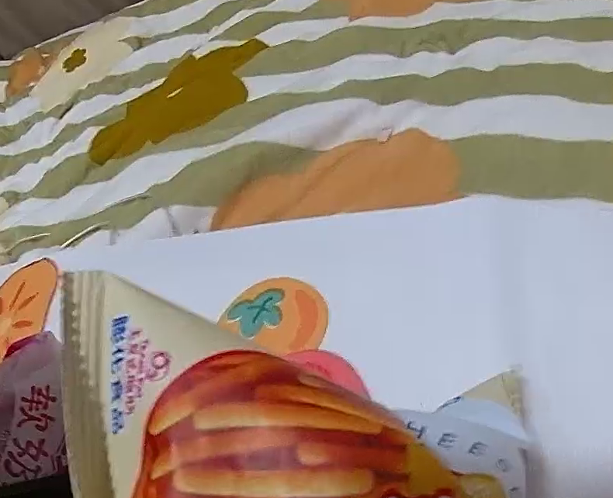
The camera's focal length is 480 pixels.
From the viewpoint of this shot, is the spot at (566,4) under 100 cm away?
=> Yes
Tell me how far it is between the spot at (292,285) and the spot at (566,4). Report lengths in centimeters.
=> 65.5 cm
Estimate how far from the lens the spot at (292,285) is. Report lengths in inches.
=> 7.2 in
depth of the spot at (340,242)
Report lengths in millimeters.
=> 187 mm
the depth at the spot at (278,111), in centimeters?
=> 56.5 cm
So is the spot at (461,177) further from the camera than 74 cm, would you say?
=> No
